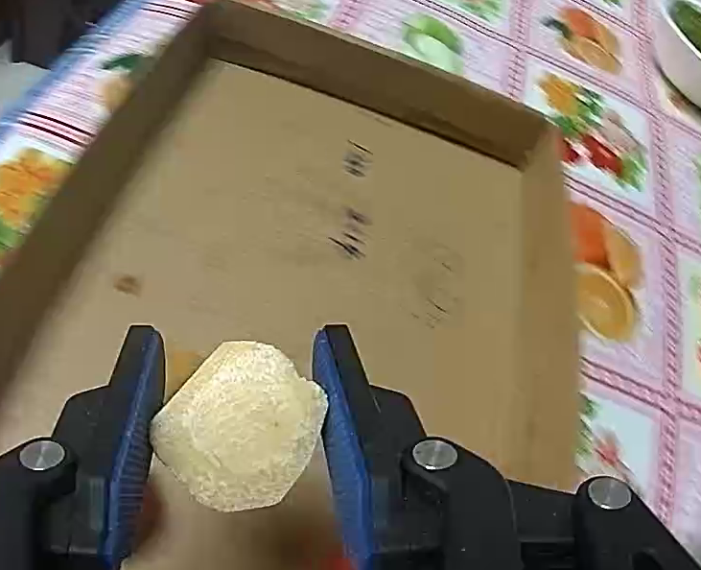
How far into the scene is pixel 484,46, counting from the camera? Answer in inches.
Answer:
15 in
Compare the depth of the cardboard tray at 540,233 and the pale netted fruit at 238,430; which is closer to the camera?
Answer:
The pale netted fruit
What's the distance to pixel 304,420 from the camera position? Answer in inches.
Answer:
4 in
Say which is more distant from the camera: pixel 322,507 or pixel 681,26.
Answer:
Pixel 681,26
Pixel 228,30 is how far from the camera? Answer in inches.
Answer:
11 in
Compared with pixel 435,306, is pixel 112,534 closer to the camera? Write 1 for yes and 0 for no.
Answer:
1
